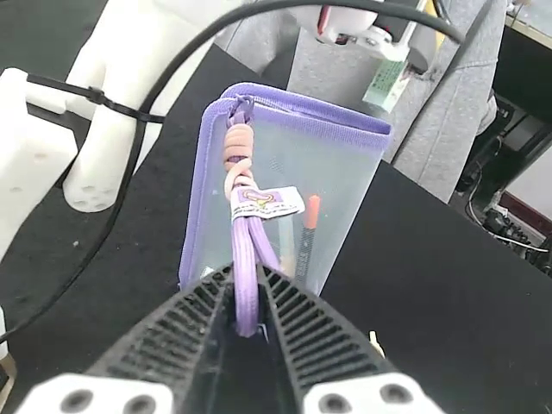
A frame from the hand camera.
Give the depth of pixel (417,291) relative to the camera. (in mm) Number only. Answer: 437
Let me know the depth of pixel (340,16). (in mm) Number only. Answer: 185
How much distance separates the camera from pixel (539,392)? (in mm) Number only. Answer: 391
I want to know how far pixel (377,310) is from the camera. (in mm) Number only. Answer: 411
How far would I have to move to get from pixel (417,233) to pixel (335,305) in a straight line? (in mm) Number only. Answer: 164
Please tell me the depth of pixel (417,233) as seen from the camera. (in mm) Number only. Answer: 494
